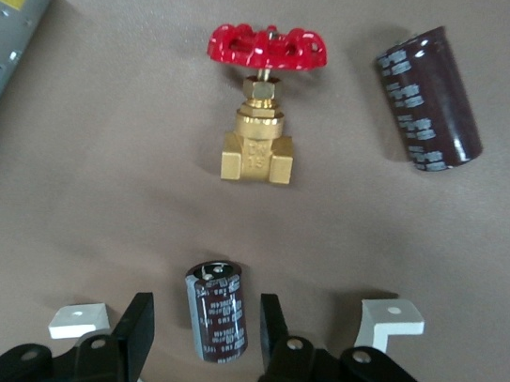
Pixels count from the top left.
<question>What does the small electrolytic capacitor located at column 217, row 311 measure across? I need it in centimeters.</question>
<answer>2.7 cm</answer>
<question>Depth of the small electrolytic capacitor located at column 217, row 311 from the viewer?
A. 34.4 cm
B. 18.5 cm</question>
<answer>B</answer>
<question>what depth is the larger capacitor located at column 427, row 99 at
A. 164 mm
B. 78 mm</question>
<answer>A</answer>
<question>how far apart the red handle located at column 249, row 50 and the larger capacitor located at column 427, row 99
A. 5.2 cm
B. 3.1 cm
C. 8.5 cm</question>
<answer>C</answer>
